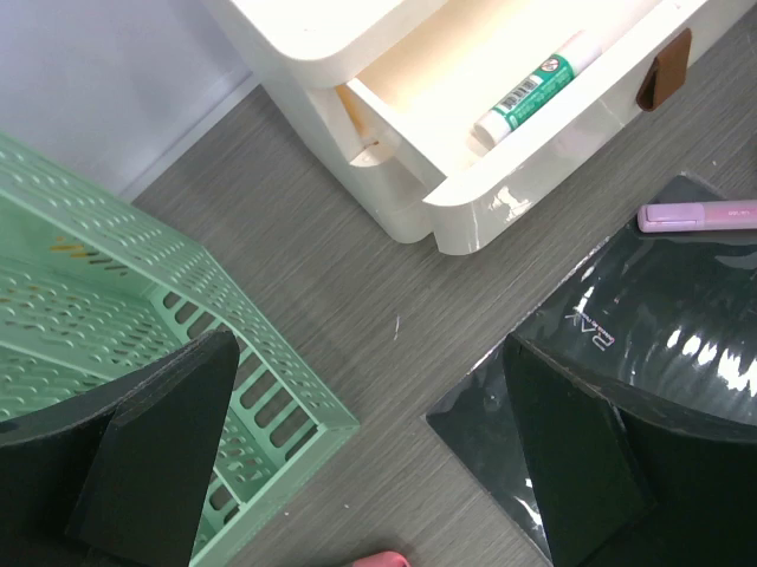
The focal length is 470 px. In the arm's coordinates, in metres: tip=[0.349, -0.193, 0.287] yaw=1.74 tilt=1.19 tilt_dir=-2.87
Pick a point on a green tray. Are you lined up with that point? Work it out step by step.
Green tray: at (108, 307)
Spot straight below the gripper: (453, 397)
Offset right in the picture ~ -0.292 m
Offset up in the picture ~ 0.077 m
Picture right, in the arm's axes = (cos(yaw), sin(yaw)) = (cos(1.74), sin(1.74)) = (-0.168, 0.986)
Picture up, in the arm's axes = (-sin(yaw), cos(yaw)) = (-0.986, -0.168)
Move = offset right * picture right + offset up * picture up = -0.292 * (-0.168, 0.986) + 0.077 * (-0.986, -0.168) = (-0.027, -0.301) m
Goal = tip + move = (0.349, -0.193) + (-0.027, -0.301) = (0.322, -0.494) m
Distance to move = sqrt((-0.027)**2 + (-0.301)**2) = 0.302 m
Lined up (within 0.02 m)? 0.302 >= 0.02, so no
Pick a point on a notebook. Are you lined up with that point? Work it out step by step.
Notebook: at (662, 320)
Spot straight below the gripper: (453, 397)
Offset right in the picture ~ 0.171 m
Offset up in the picture ~ 0.055 m
Picture right, in the arm's axes = (cos(yaw), sin(yaw)) = (cos(1.74), sin(1.74)) = (-0.168, 0.986)
Picture up, in the arm's axes = (-sin(yaw), cos(yaw)) = (-0.986, -0.168)
Move = offset right * picture right + offset up * picture up = 0.171 * (-0.168, 0.986) + 0.055 * (-0.986, -0.168) = (-0.083, 0.159) m
Goal = tip + move = (0.349, -0.193) + (-0.083, 0.159) = (0.266, -0.034) m
Distance to move = sqrt((-0.083)**2 + 0.159**2) = 0.179 m
Lined up (within 0.02 m)? 0.179 >= 0.02, so no
